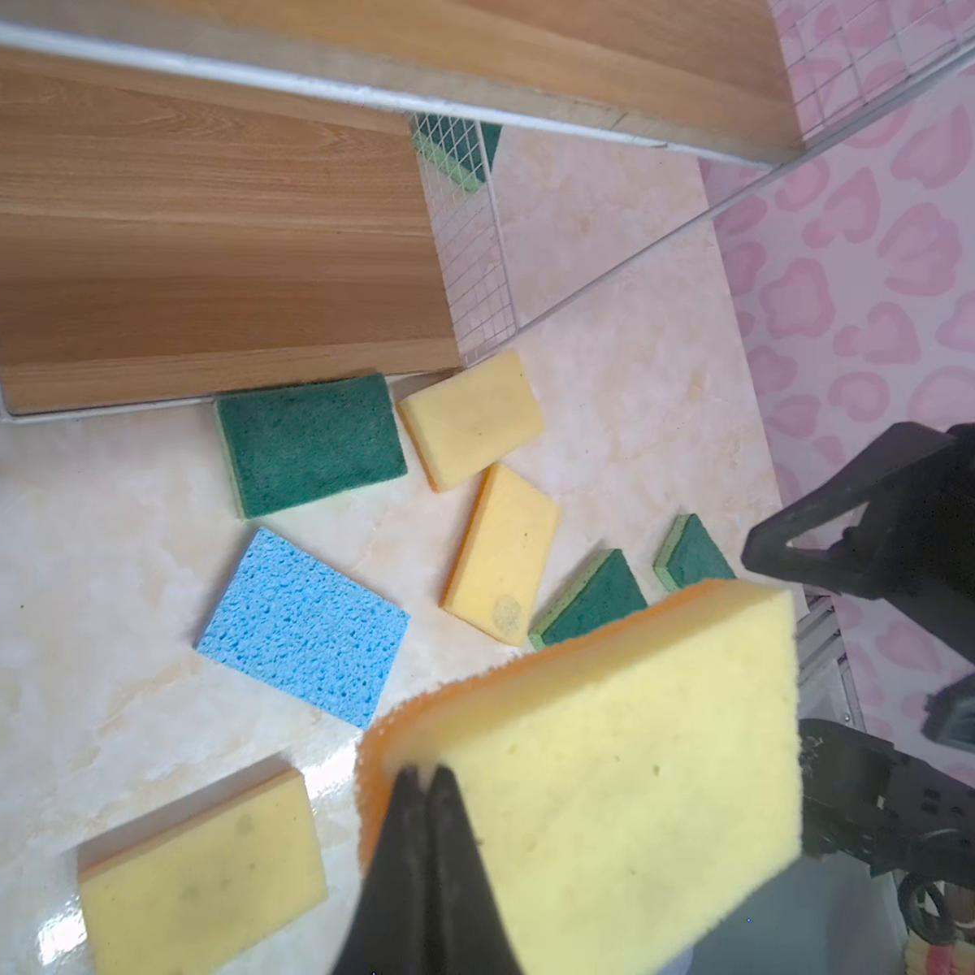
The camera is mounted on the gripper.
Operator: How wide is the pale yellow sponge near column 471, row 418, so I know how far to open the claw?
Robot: ~2.7 inches
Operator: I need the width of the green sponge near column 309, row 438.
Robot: ~2.7 inches
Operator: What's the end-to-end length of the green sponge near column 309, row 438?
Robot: ~4.4 inches
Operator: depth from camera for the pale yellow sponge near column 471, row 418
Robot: ~16.3 inches
